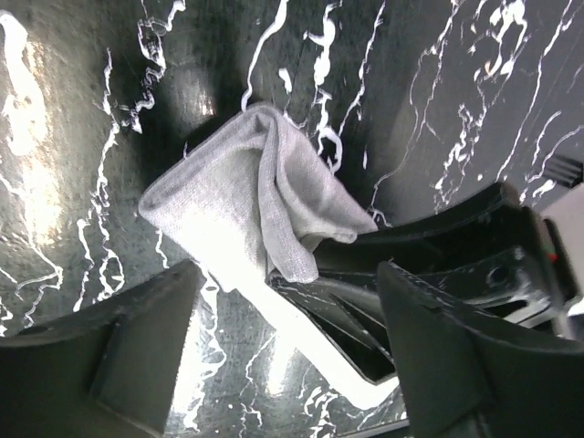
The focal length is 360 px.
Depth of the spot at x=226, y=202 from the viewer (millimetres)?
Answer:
164 mm.
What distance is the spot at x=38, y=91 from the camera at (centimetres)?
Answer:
14.1 cm.
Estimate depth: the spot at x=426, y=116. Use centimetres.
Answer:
21.5 cm.
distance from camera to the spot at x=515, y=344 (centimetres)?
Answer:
6.8 cm.
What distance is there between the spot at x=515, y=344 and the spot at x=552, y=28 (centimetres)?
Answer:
23.9 cm.
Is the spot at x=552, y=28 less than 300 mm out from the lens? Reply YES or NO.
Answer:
YES.
